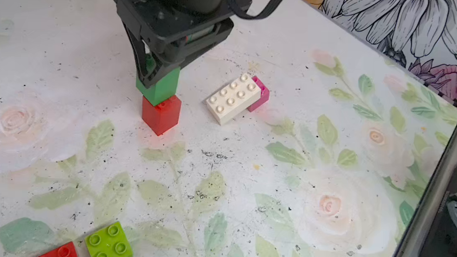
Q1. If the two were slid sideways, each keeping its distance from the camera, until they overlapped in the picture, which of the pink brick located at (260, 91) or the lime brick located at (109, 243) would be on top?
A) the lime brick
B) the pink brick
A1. A

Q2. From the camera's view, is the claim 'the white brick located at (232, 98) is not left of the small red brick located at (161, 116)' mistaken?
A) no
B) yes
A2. A

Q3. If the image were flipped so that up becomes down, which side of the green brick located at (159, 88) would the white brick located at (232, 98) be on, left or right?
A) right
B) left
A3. A

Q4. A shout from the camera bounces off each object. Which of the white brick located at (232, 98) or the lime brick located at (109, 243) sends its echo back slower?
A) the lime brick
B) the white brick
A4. B

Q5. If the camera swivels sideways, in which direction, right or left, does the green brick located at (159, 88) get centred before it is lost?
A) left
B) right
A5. A

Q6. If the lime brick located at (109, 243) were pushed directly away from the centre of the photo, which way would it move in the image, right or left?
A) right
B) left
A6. B

